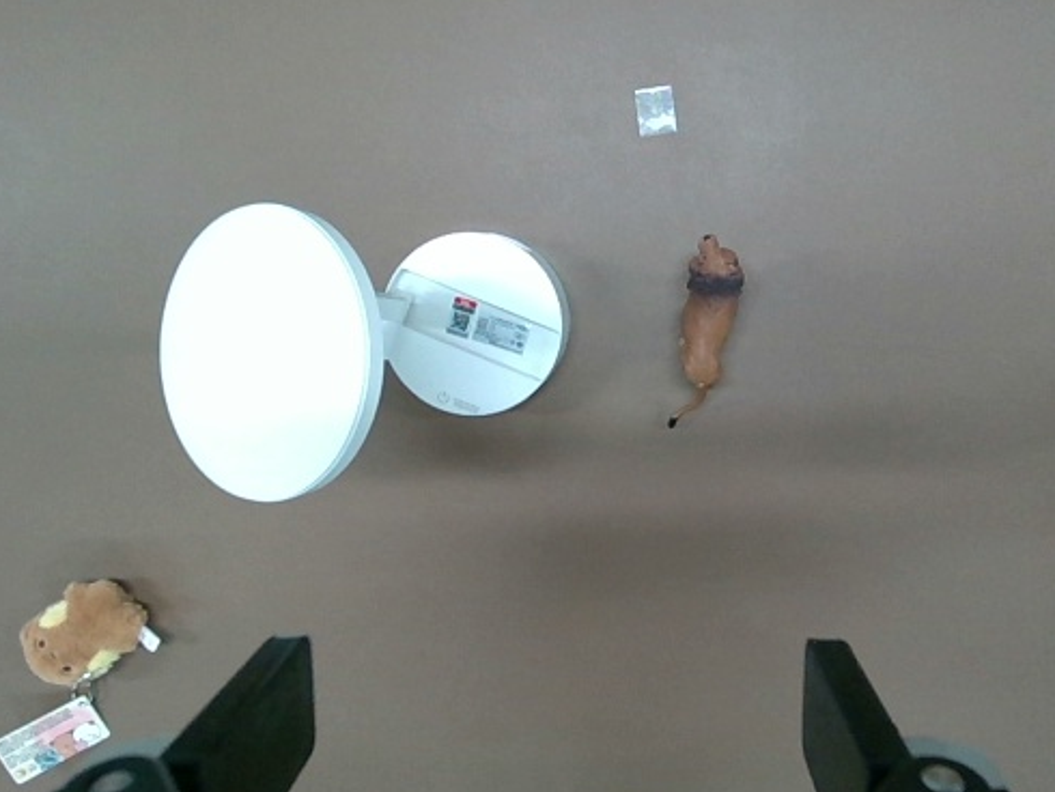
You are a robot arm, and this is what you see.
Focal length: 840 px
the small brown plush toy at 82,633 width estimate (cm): 8.2
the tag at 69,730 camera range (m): 0.616
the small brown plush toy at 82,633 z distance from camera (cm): 57.6
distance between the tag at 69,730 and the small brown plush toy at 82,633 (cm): 10.1
